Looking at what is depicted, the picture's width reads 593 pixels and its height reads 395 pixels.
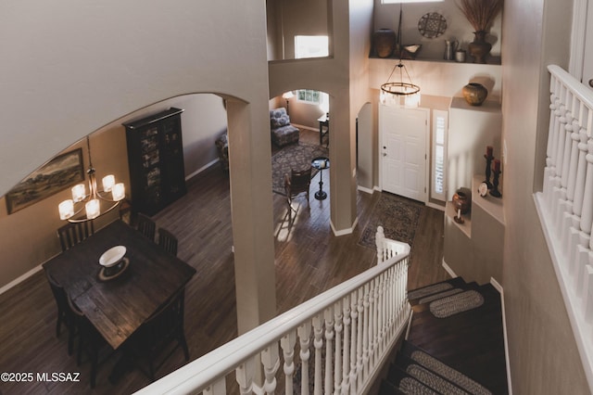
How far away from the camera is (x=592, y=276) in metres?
1.53

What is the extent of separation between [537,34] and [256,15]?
219 centimetres

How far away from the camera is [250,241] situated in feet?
14.3

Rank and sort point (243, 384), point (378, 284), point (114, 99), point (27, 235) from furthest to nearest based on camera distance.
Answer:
point (27, 235)
point (378, 284)
point (114, 99)
point (243, 384)

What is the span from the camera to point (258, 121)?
412cm

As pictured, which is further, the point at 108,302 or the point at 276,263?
the point at 276,263

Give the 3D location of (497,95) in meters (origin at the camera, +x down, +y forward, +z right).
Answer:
(-1.60, 6.99, 3.13)

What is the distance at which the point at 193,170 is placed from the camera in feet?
32.3

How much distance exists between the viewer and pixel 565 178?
2008 mm

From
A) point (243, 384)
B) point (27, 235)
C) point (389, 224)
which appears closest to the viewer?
point (243, 384)

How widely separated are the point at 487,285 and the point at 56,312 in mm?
5545

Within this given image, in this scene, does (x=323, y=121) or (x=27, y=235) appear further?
(x=323, y=121)

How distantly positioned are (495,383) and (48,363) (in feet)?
15.2

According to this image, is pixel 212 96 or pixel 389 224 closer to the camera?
pixel 389 224

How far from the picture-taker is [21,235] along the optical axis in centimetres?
645

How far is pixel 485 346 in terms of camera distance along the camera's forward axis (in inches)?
168

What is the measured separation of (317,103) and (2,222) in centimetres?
818

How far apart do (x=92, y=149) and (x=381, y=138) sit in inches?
205

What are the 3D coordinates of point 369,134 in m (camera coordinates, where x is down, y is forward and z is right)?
(-1.23, 8.80, 1.43)

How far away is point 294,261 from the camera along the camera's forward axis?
6793 millimetres

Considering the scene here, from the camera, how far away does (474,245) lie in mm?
5934

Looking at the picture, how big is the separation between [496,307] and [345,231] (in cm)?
300

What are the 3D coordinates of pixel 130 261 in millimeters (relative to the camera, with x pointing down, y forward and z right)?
(758, 5266, -1958)
